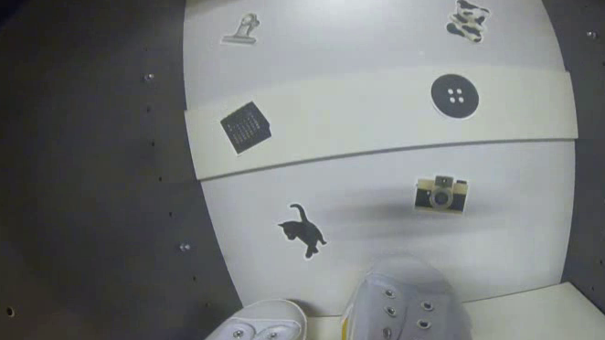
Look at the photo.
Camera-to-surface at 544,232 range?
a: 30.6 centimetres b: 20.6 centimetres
b
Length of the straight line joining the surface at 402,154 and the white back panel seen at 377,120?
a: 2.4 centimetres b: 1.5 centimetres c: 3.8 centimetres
c
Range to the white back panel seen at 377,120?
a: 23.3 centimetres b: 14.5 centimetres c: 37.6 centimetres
a
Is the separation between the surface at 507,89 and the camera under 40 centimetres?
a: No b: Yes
b
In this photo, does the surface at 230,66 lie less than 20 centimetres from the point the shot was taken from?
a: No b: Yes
a
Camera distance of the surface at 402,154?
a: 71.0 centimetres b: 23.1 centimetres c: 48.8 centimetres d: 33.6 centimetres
b
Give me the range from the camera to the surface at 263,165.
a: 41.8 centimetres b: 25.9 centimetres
b
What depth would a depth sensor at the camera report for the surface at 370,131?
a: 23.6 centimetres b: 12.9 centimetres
a
